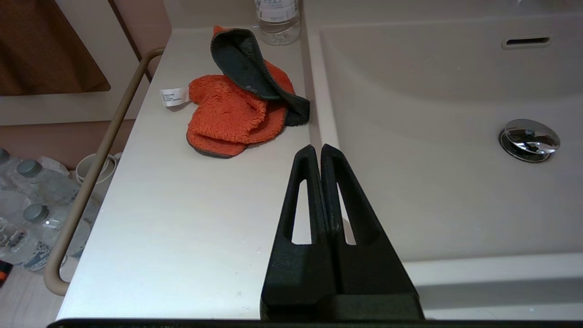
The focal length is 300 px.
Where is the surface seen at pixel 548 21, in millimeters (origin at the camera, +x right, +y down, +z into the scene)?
(347, -200, 398)

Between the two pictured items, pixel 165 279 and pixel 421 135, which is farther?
pixel 421 135

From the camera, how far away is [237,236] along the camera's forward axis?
0.904ft

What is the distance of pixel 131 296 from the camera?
245 millimetres

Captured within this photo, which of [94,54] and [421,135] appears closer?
[421,135]

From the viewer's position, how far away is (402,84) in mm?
446

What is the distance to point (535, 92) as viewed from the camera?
45.0 cm

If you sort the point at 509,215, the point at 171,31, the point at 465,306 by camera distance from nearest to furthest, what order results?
the point at 465,306 < the point at 509,215 < the point at 171,31

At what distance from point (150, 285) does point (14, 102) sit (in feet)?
2.151

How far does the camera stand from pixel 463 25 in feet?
1.315

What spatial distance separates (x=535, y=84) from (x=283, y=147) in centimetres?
40.7

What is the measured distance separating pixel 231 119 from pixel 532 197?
0.369 meters

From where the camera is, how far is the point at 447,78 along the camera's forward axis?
44.1cm

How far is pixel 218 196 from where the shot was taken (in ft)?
0.998

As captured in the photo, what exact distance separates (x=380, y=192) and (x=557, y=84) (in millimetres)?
352

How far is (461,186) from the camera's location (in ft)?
1.188

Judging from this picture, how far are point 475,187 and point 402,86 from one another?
0.590 ft

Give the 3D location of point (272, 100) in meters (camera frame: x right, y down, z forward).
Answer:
(-0.023, -0.082, 0.354)

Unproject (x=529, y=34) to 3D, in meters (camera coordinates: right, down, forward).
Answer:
(0.330, -0.187, 0.408)

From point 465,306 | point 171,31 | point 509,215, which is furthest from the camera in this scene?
point 171,31

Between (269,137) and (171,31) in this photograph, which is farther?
(171,31)

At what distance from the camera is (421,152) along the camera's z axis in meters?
0.394

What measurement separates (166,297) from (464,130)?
0.430 metres
